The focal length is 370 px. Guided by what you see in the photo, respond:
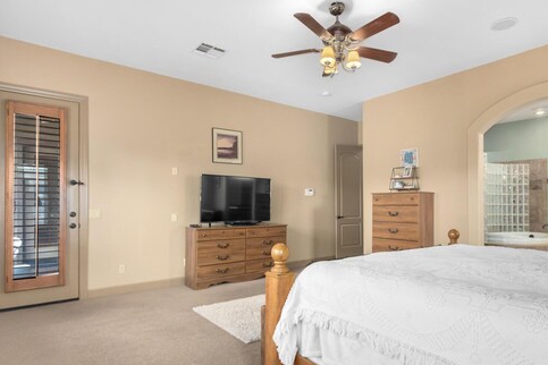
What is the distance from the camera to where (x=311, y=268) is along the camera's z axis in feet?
6.50

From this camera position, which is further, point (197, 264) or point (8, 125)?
point (197, 264)

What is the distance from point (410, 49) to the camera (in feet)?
13.1

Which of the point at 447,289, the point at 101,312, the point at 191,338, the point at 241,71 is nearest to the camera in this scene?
the point at 447,289

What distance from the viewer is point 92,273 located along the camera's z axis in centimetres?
460

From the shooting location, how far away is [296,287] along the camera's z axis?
1.98m

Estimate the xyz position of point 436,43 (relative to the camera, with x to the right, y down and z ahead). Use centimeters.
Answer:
(173, -148, 381)

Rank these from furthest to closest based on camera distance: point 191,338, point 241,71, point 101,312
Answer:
point 241,71 → point 101,312 → point 191,338

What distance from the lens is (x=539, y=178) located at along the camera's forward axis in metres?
6.55

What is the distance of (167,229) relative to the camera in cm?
518

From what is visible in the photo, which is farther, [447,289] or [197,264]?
[197,264]

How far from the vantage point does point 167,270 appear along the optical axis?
5141mm

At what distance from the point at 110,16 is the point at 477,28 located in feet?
11.4

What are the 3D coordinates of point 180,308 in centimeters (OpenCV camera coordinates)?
(-97, 134, 411)

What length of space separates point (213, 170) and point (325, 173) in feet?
7.48

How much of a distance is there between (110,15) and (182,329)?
9.61 ft

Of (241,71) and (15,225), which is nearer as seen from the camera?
(15,225)

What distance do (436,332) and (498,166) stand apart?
5.76 meters

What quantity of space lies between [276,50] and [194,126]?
1834mm

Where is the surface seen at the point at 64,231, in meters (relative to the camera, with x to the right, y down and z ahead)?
(-2.33, 0.55, 4.43)

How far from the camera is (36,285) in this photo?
428 cm

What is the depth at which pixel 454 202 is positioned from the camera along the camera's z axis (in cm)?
460

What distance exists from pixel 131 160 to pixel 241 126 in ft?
5.69
